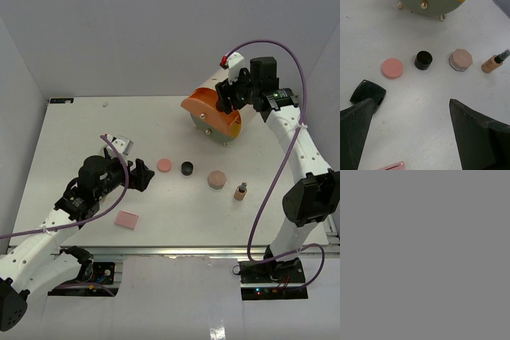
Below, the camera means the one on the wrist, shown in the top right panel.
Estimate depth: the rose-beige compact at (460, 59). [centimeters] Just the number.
41.1
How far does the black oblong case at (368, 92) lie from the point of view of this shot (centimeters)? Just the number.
32.7
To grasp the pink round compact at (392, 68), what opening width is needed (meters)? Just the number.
0.055
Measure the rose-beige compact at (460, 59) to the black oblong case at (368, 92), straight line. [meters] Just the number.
0.275
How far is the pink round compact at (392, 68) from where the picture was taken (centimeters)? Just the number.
36.7
